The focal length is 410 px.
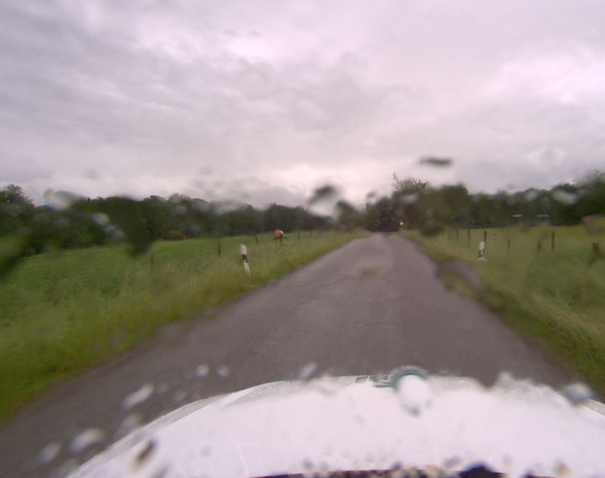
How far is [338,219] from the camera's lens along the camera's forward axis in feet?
196

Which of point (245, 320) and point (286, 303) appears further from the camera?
point (286, 303)

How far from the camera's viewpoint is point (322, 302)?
814cm

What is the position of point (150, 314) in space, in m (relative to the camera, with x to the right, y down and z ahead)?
(-2.32, 1.17, 7.23)

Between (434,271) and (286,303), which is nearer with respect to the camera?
(286,303)

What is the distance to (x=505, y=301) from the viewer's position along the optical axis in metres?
6.83

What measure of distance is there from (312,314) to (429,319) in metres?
2.00

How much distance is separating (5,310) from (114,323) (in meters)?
2.25

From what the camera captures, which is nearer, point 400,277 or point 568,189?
point 400,277

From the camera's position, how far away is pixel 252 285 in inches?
450

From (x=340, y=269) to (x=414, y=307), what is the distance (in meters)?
6.65

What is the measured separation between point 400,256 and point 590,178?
217 feet

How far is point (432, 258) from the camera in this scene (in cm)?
1764

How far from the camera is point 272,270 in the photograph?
1348 centimetres

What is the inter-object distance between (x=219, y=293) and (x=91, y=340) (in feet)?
10.9

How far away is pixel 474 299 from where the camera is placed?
26.1 ft

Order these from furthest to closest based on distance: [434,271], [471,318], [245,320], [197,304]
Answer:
[434,271]
[197,304]
[245,320]
[471,318]

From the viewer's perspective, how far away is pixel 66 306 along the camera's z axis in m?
8.36

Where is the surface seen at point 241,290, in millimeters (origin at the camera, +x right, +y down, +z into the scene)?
(-1361, 1199, 10462)

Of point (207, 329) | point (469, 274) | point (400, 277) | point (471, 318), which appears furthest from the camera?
point (400, 277)

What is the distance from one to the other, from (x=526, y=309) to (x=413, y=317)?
188 cm

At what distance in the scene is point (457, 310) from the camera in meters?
6.84

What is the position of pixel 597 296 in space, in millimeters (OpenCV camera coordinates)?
(4633, 913, 5791)
